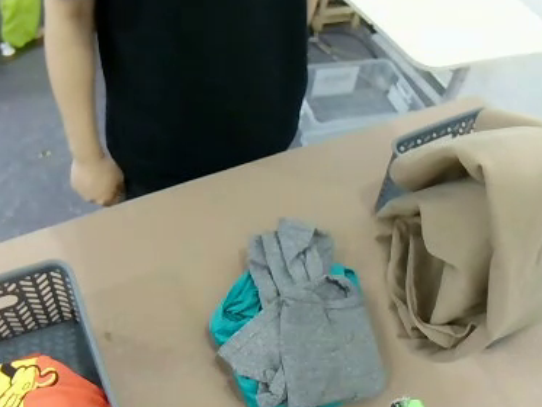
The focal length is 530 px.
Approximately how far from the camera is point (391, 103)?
7.332 feet

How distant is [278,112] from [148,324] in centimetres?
40.4

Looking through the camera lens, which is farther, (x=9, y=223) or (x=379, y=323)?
(x=9, y=223)

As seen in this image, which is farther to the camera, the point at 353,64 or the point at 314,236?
the point at 353,64

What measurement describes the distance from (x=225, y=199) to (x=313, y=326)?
244 millimetres

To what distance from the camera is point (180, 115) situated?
75.9 cm

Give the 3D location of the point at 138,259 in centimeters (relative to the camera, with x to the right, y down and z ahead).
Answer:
(-17.1, 7.3, 66.8)

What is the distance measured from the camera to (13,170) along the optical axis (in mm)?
1784

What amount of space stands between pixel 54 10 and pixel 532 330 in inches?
31.49

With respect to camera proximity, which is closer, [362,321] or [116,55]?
[362,321]

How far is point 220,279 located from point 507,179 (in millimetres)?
452

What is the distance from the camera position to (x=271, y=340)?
0.575 m

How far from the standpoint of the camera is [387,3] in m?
1.179

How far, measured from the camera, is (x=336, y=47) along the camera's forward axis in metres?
2.496

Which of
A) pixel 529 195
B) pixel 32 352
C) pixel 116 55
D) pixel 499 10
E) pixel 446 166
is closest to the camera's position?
pixel 529 195

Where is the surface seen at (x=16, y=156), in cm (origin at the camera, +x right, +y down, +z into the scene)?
(-95.6, -18.4, 183.0)

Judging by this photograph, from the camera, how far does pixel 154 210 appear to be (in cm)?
71.9

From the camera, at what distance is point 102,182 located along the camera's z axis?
82.7cm

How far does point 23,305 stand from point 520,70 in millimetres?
2007

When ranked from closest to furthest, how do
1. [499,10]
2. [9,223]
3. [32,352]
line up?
[32,352]
[499,10]
[9,223]

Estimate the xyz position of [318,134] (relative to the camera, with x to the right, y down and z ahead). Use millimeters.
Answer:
(182, -259, 1970)

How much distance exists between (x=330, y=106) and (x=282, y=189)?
1454 millimetres

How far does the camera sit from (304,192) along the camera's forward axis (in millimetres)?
778
